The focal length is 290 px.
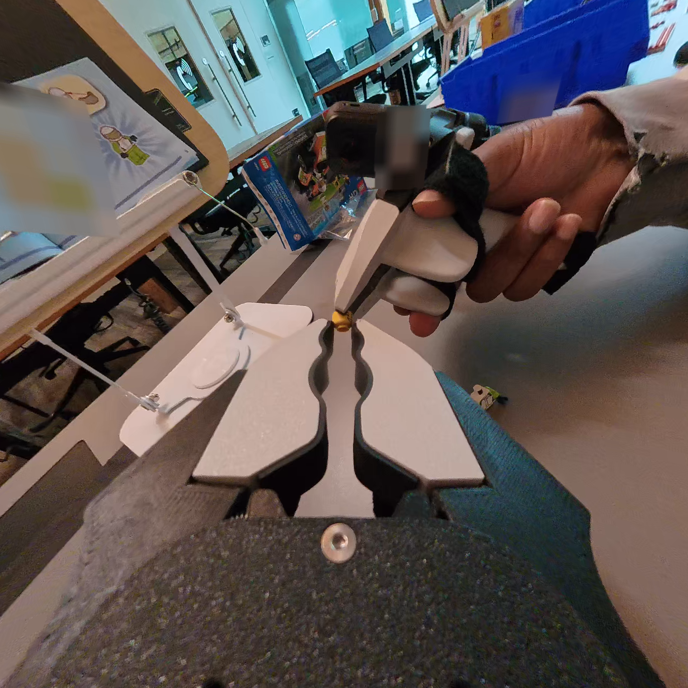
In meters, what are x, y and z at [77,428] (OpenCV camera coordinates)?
(-0.353, 0.112, 0.382)

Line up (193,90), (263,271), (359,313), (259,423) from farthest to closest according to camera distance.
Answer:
(193,90)
(263,271)
(359,313)
(259,423)

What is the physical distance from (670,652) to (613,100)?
0.820 feet

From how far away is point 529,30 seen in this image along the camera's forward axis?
572 mm

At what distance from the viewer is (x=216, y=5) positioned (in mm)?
4120

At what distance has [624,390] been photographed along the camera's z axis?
0.17 metres

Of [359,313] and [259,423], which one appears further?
[359,313]

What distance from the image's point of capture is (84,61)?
234mm

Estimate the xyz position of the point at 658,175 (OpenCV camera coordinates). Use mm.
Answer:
(162, -87, 149)

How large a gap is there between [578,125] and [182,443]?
23.0cm

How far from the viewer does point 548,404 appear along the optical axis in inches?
7.13

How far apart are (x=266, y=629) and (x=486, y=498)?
4.6cm

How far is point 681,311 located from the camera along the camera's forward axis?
188 mm

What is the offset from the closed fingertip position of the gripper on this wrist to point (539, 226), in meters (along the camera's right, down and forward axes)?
(0.099, -0.050, 0.001)

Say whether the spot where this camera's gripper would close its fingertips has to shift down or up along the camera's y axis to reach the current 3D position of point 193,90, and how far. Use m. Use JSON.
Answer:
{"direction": "up", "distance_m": 3.593}

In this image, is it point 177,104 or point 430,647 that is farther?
point 177,104

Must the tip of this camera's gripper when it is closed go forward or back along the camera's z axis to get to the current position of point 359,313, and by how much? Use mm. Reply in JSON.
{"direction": "forward", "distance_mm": 24}

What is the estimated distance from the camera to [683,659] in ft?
0.35

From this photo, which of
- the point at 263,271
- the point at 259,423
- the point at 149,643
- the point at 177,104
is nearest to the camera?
the point at 149,643

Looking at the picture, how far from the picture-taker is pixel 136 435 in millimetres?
315

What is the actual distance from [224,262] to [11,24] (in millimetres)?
2527

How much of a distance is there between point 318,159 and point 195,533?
0.52m

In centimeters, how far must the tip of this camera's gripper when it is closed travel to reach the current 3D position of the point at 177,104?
30.5

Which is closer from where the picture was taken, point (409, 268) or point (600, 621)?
point (600, 621)

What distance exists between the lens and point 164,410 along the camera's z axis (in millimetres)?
318

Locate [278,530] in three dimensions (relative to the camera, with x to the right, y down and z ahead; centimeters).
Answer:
(-1.1, 3.3, 5.0)

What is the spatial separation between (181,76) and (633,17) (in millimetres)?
5480
